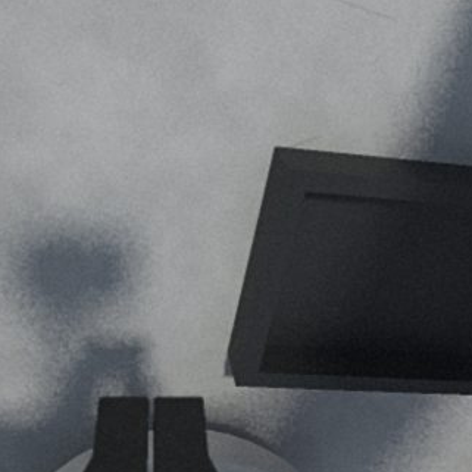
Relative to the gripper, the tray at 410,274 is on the right.
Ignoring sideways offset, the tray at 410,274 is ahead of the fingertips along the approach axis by 10.3 cm.
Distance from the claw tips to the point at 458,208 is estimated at 15.8 cm.
